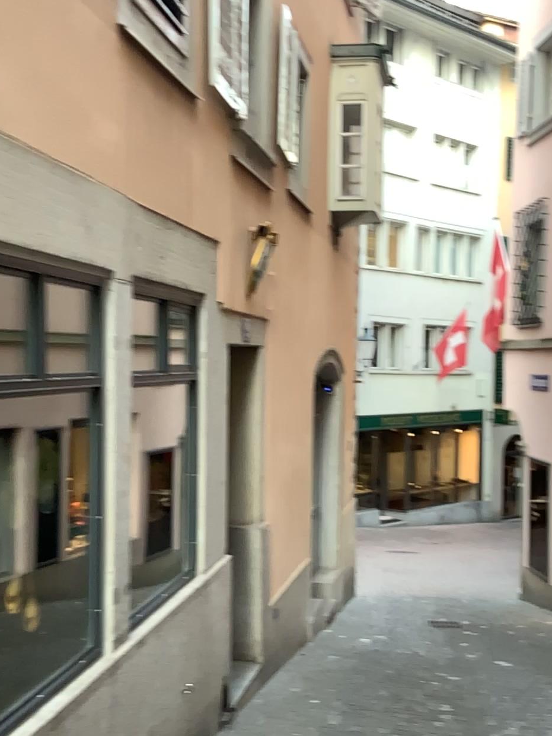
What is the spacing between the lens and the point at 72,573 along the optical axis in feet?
12.7

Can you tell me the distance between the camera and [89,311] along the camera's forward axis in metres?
4.04

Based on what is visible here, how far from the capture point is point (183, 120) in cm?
497

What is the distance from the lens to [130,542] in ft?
14.6

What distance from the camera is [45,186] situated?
11.4 feet

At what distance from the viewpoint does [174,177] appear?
4.83 meters

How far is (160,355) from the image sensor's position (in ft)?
15.7

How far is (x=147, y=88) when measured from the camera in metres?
4.52
